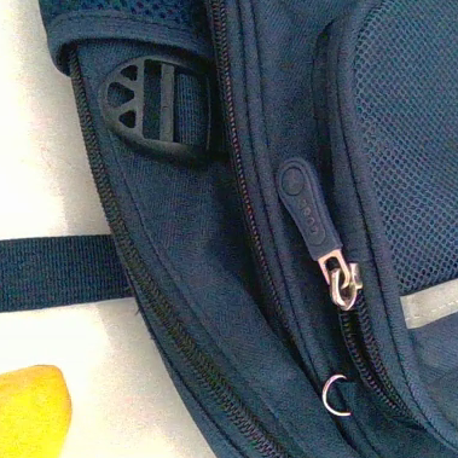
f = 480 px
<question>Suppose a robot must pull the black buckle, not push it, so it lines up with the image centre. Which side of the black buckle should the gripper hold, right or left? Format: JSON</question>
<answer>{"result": "right"}</answer>
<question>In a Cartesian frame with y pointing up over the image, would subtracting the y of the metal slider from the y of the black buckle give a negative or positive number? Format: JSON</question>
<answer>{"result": "positive"}</answer>
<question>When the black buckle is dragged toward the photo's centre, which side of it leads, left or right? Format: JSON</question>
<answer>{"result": "right"}</answer>
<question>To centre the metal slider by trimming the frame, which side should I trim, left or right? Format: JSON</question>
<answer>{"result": "left"}</answer>
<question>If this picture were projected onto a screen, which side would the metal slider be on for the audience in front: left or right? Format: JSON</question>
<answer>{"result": "right"}</answer>
